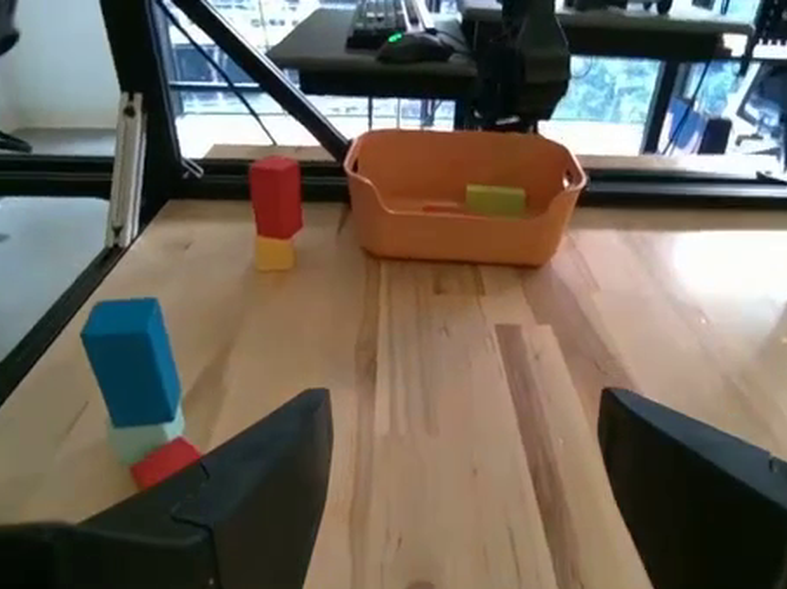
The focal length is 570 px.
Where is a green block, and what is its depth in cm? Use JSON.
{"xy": [490, 200], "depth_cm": 57.5}
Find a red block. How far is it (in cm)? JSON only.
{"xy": [275, 172], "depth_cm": 44.2}
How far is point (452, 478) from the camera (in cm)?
31.2
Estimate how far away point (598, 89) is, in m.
3.183
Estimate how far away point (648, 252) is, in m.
0.543
